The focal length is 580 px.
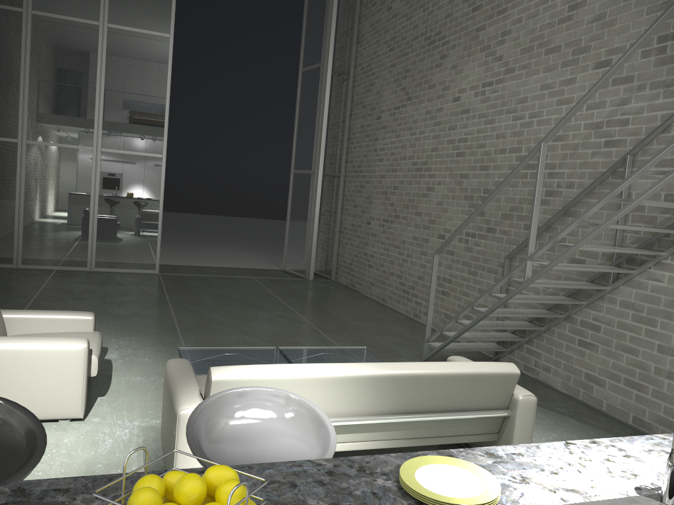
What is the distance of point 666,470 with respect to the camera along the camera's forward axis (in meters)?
1.30

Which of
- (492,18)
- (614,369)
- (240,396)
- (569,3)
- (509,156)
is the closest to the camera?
(240,396)

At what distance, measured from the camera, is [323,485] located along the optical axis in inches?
49.0

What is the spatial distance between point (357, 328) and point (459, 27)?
4.02 metres

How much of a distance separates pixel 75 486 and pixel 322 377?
1.90 m

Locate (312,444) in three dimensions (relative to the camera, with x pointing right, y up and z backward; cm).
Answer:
(-8, -60, -183)

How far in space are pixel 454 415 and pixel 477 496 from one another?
2213 millimetres

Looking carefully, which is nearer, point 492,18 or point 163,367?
point 163,367

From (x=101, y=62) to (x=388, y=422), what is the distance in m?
8.39

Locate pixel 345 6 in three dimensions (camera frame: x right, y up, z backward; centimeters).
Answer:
(17, 465, -1102)

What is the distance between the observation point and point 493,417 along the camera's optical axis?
3504 millimetres

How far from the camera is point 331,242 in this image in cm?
1122

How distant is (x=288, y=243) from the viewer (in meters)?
11.7

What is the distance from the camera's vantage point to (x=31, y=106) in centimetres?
910

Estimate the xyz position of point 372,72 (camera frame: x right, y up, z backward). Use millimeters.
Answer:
(605, 3104, -10029)

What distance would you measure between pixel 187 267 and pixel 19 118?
3.79m

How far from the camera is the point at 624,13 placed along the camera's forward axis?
4911mm

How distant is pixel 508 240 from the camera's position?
6228 millimetres

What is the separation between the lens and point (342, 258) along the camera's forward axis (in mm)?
10897

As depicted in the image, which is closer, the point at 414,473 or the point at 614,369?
the point at 414,473

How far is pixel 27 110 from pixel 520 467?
31.8 ft

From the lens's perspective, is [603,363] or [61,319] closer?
[61,319]

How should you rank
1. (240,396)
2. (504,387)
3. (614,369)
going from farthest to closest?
(614,369)
(504,387)
(240,396)
